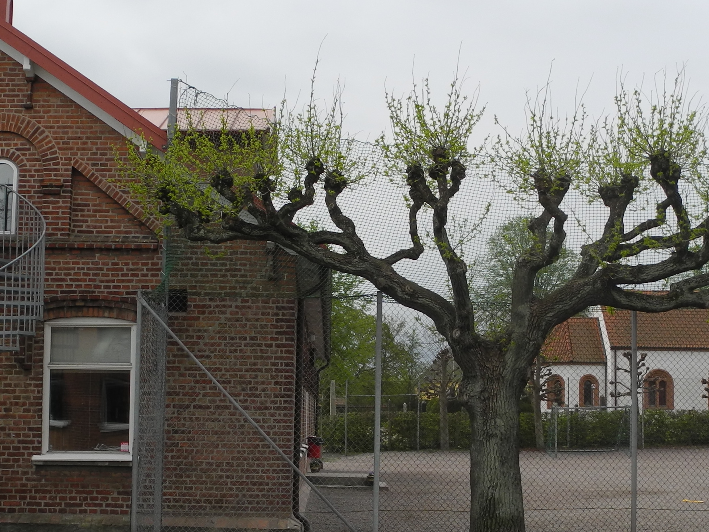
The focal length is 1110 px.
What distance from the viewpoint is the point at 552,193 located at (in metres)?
12.1

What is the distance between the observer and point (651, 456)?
16.0 meters

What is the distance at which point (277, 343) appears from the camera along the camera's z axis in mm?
14548

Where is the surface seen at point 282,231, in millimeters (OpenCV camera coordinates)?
(-806, -382, 12455)

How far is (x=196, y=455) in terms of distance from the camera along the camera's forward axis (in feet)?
47.3

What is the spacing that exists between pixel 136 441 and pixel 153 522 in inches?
50.3

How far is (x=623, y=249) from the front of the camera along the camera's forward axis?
1190 cm

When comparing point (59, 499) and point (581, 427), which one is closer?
point (59, 499)

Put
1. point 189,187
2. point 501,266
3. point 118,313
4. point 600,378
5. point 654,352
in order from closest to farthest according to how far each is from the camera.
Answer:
point 189,187 → point 118,313 → point 501,266 → point 654,352 → point 600,378

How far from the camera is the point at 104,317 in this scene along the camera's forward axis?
1502 cm

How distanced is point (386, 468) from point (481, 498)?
2.88 metres

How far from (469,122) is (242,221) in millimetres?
2772

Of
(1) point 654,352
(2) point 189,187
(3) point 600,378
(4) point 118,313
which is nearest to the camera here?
(2) point 189,187

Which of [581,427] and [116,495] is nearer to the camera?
[116,495]

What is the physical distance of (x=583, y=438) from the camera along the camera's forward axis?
18.7m

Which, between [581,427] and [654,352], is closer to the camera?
[581,427]

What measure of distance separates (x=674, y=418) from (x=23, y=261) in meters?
10.2

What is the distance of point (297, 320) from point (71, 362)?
3.15 metres

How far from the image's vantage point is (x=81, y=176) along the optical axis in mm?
15470

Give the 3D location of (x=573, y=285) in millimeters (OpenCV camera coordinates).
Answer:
(2435, 222, 12258)

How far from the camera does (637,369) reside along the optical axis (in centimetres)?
1414

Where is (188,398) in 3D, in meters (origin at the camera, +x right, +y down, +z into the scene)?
(-2.19, 1.75, 14.54)

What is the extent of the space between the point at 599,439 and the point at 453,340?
6.30 metres
